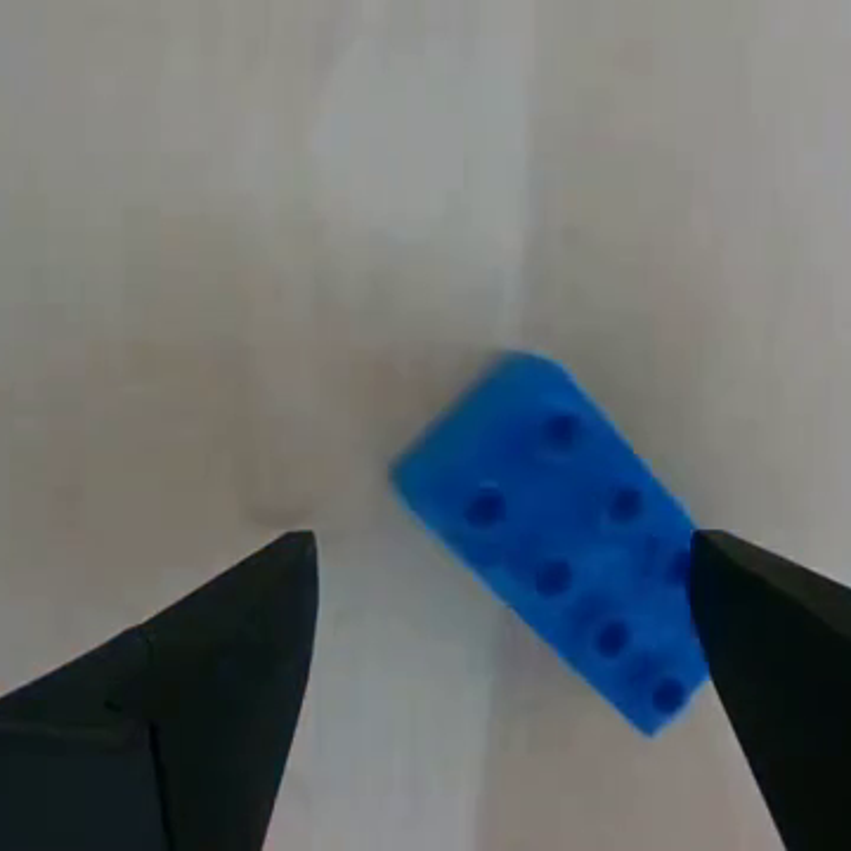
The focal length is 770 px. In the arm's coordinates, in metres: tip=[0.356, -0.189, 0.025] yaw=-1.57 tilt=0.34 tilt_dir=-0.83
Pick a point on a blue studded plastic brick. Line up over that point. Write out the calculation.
Blue studded plastic brick: at (523, 476)
Where the gripper would land: (482, 541)
Gap right in the image ≈ 0.007 m
Gap up in the image ≈ 0.010 m
Image right, in the arm's axes = (cos(yaw), sin(yaw)) = (cos(-1.57), sin(-1.57)) = (0.001, -1.000)
Image up, in the arm's axes = (-sin(yaw), cos(yaw)) = (1.000, 0.001)
Move = gap right × image right + gap up × image up = 0.007 × (0.001, -1.000) + 0.010 × (1.000, 0.001) = (0.010, -0.007) m
New position = tip + move = (0.356, -0.189) + (0.010, -0.007) = (0.366, -0.196) m
Length of the move = √(0.010² + (-0.007)²) = 0.012 m
Lined up before moving (within 0.02 m)? 0.012 < 0.02, so yes
